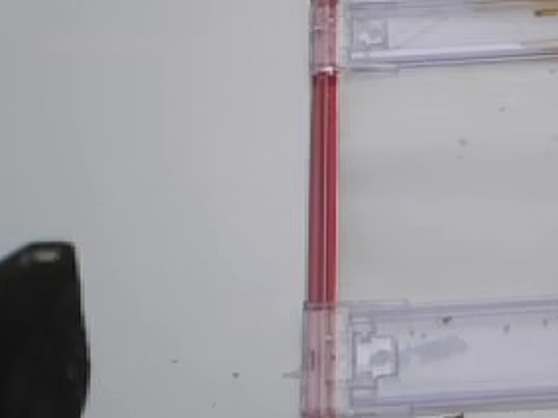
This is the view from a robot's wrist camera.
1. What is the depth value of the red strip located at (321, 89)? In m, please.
0.392 metres
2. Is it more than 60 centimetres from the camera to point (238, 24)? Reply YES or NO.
NO
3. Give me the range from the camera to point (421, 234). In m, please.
0.356 metres
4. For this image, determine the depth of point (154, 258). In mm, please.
371 millimetres
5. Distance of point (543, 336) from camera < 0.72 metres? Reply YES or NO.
YES
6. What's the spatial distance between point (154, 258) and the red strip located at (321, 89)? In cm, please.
9.3 centimetres
